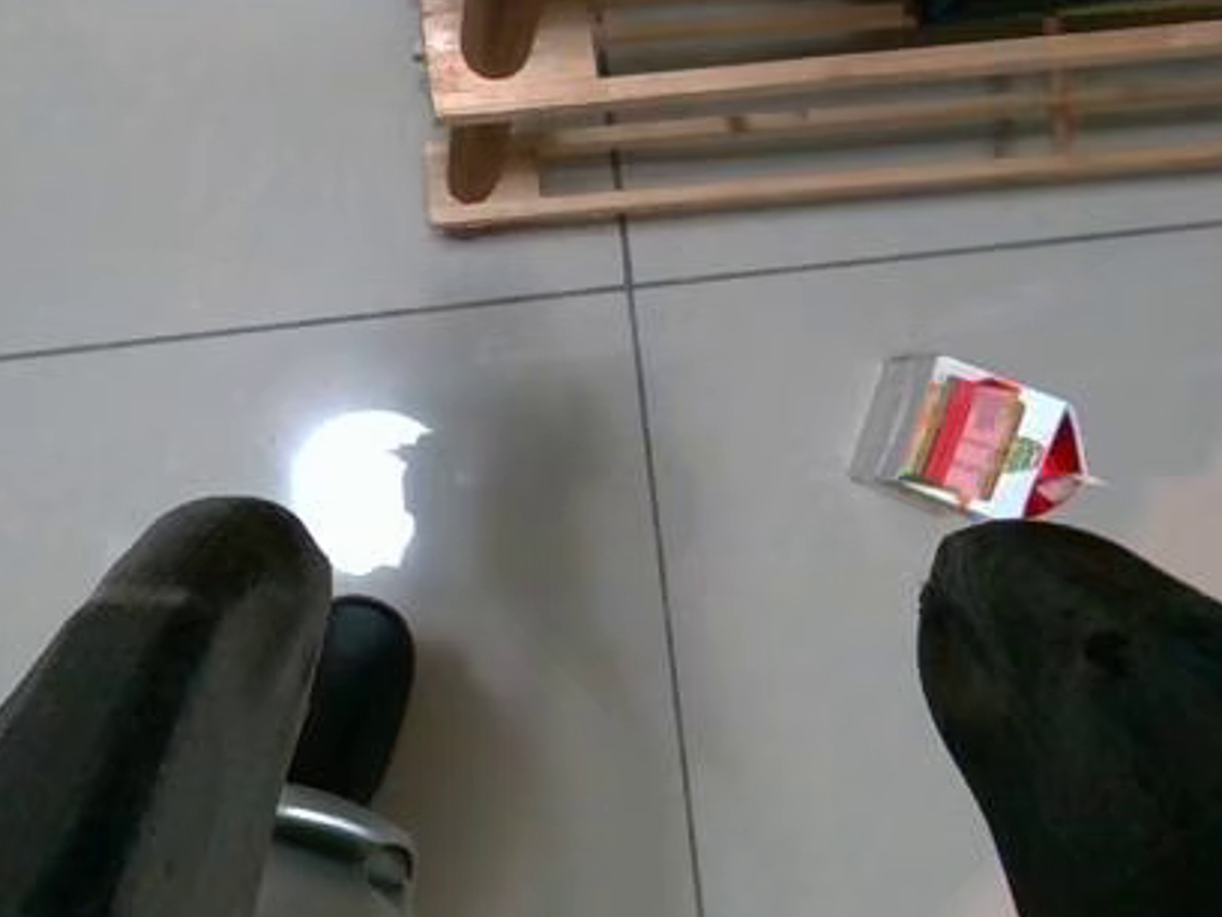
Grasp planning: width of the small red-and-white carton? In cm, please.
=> For the small red-and-white carton, the width is 7.1 cm.
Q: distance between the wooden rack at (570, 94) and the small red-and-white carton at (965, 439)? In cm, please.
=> The vector from the wooden rack at (570, 94) to the small red-and-white carton at (965, 439) has a length of 30.7 cm.
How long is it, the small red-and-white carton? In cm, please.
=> Tip to tip, the small red-and-white carton measures about 11.7 cm.
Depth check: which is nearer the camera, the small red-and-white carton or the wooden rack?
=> The small red-and-white carton and the wooden rack differ in depth, and the closer of them is the wooden rack.
